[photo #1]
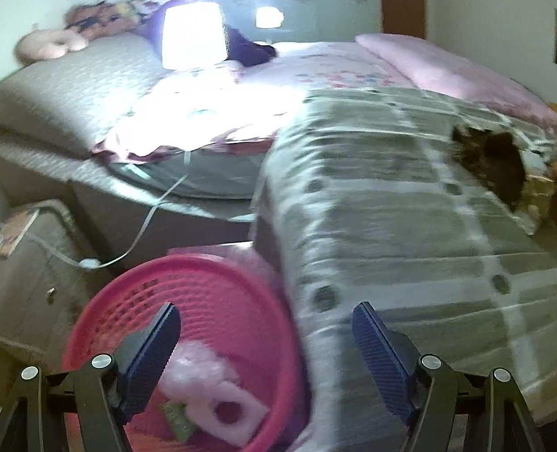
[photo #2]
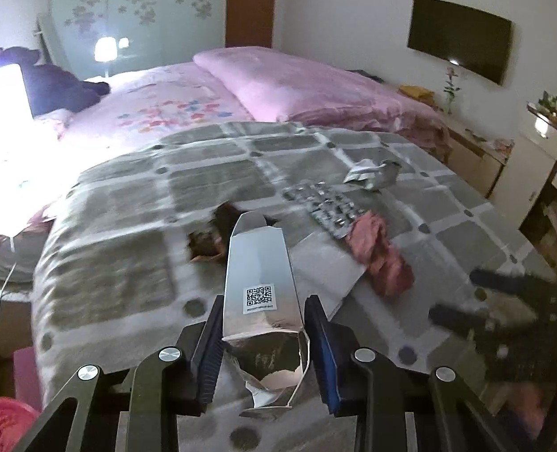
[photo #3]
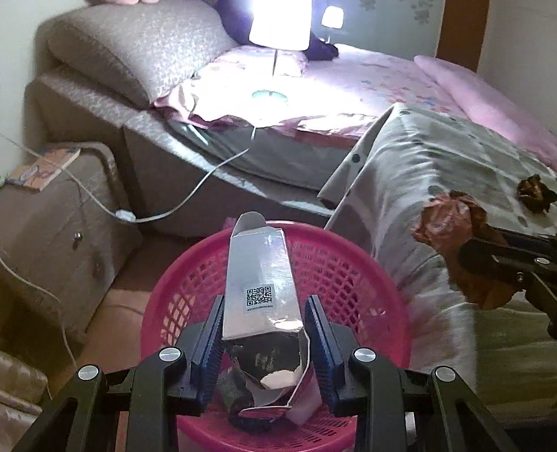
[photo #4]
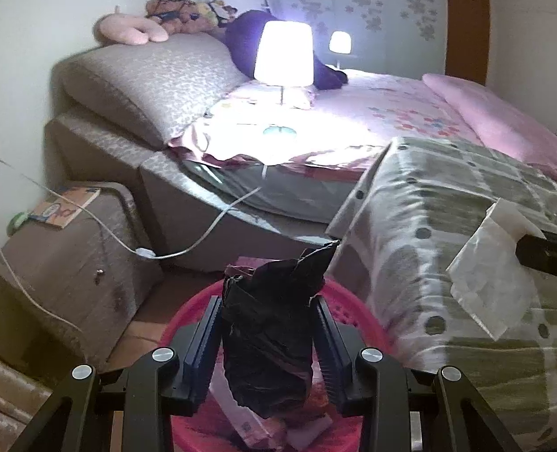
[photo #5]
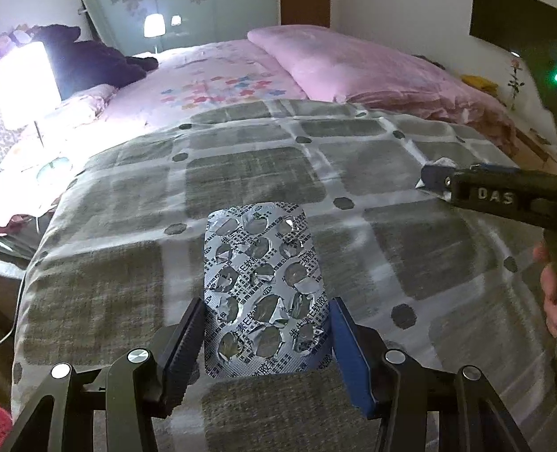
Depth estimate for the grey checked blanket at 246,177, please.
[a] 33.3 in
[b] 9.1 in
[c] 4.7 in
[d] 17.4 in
[b]
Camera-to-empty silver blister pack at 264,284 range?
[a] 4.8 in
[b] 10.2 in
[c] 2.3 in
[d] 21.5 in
[a]
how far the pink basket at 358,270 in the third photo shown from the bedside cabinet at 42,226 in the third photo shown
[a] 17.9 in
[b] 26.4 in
[b]
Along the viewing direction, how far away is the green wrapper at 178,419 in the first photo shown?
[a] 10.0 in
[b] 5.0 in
[a]
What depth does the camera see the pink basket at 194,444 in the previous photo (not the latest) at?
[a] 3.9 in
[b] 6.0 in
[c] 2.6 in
[b]
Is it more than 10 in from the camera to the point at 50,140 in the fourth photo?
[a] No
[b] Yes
[b]
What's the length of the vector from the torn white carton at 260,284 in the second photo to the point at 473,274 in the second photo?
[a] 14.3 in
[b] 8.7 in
[b]
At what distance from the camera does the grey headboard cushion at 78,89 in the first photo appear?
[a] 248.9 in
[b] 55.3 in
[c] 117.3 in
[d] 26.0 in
[d]
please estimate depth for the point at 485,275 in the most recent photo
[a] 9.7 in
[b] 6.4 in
[b]
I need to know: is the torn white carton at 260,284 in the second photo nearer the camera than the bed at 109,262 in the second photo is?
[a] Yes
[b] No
[a]
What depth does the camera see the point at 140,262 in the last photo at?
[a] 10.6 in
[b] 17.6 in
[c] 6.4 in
[c]
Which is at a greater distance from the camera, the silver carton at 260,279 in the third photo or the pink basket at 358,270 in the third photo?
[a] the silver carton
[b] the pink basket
[b]
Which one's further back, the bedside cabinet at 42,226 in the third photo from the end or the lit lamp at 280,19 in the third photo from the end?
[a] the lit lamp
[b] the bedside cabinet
[a]
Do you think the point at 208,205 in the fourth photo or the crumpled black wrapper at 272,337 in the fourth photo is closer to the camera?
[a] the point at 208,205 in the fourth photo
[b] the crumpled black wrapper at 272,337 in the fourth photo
[b]
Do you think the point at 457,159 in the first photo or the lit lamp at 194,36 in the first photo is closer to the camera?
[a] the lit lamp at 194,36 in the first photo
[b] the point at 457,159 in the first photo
[b]
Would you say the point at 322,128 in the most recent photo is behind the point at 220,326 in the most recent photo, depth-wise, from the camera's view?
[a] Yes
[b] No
[a]
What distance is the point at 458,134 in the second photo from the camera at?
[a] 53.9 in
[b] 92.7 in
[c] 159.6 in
[a]
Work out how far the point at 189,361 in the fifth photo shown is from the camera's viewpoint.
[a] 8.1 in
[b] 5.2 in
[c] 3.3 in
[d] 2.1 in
[c]
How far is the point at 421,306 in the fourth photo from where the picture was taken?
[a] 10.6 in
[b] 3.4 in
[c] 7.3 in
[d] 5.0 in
[c]
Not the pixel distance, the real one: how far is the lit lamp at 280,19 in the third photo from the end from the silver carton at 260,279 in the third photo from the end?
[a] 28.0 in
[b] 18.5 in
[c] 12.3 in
[a]
